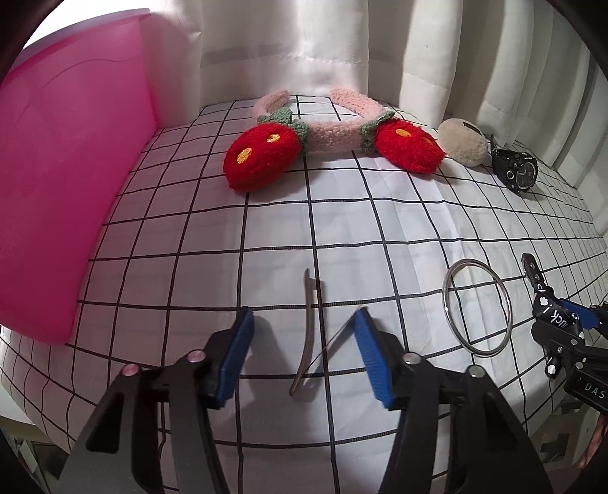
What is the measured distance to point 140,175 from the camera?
197 mm

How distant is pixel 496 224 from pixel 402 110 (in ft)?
0.729

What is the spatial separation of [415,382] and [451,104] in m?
0.420

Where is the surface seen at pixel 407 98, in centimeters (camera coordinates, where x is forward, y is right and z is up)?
(25.7, 14.7, 22.3)

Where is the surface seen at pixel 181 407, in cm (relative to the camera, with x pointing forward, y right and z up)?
(5.0, -3.6, -4.5)

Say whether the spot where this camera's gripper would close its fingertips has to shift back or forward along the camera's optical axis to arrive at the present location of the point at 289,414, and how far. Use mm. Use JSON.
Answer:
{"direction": "back", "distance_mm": 32}

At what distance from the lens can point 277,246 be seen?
151 mm

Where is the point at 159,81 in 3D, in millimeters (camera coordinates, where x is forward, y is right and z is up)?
(192, -185, 221)

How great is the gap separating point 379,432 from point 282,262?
0.380ft

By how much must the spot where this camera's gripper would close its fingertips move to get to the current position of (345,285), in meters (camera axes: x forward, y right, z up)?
(0.006, 0.025, 0.016)

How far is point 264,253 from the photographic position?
0.148 m

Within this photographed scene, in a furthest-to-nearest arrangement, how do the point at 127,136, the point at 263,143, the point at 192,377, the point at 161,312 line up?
1. the point at 127,136
2. the point at 263,143
3. the point at 161,312
4. the point at 192,377

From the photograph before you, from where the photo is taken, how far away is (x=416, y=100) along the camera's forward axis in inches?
9.59

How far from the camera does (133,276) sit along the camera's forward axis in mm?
137

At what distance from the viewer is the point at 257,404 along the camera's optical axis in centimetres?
10.1

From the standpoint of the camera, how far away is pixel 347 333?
122 millimetres

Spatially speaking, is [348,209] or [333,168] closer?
[348,209]

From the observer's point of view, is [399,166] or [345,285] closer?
[345,285]

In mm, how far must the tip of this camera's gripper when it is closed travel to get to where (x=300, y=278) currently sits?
22

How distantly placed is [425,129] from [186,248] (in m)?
0.315

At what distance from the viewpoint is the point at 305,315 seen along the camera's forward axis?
127 mm

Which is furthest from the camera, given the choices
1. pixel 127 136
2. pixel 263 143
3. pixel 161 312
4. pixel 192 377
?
pixel 127 136

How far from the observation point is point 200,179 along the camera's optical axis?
18.7 centimetres

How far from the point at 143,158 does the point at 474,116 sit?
18.24 inches

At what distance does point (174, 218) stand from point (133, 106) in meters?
0.169

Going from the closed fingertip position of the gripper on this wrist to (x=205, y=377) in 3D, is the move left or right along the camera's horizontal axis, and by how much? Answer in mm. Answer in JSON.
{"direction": "left", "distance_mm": 34}

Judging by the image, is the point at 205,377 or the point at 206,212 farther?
the point at 206,212
